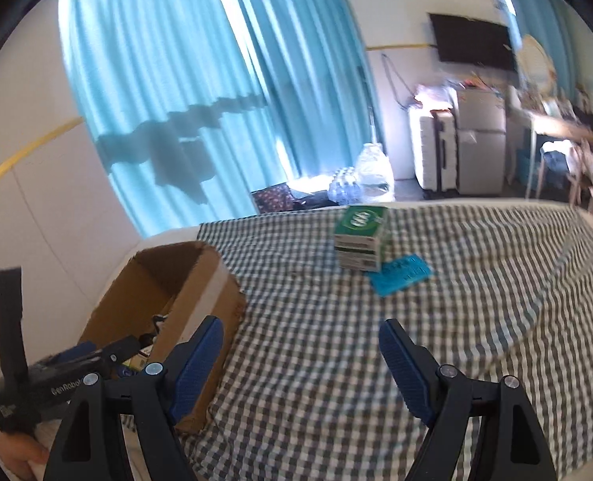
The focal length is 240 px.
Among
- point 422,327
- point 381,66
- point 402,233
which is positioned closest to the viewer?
point 422,327

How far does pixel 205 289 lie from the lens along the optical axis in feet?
1.074

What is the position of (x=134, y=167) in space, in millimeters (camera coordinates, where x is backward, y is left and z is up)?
(-842, 689, 319)

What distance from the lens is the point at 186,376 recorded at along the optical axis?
0.070m

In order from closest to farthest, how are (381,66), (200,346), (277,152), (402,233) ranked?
(200,346) → (402,233) → (381,66) → (277,152)

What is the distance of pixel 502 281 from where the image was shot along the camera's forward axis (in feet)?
0.959

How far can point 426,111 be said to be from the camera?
1.276 meters

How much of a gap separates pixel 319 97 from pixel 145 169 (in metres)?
1.561

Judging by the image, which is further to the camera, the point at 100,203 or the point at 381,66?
the point at 381,66

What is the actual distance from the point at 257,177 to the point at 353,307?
1.672m

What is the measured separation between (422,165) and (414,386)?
1.772 meters

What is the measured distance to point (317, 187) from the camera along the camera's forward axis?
6.836ft

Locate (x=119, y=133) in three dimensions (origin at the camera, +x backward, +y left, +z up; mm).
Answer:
(-742, 735, 458)

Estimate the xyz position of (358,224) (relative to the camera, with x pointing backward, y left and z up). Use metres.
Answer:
(-0.394, -0.102, 0.027)

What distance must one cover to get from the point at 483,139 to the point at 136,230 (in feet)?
6.712

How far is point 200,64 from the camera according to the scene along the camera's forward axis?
1113 millimetres

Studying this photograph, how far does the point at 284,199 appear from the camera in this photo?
1889mm

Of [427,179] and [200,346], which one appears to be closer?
[200,346]

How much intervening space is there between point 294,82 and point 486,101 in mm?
1522

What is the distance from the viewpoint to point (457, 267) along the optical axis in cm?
35.0

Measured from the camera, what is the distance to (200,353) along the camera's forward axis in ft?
0.277

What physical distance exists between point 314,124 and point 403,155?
2.694 feet

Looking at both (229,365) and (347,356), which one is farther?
(229,365)
